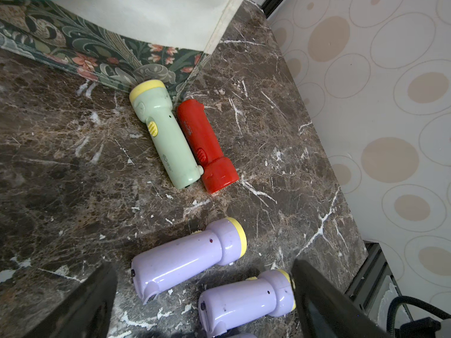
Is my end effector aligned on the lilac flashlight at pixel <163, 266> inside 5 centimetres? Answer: No.
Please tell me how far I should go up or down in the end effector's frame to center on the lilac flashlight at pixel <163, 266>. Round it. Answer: Down 7 centimetres.
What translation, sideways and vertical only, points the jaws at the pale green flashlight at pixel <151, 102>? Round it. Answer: Left 6 centimetres; up 4 centimetres.
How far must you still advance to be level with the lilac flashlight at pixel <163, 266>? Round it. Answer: 6 centimetres.
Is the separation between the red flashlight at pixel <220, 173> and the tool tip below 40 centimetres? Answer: Yes.
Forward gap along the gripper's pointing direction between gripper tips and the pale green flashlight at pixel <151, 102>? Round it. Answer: 17 centimetres.
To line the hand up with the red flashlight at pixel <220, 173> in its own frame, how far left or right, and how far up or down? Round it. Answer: Right 2 centimetres; down 4 centimetres.
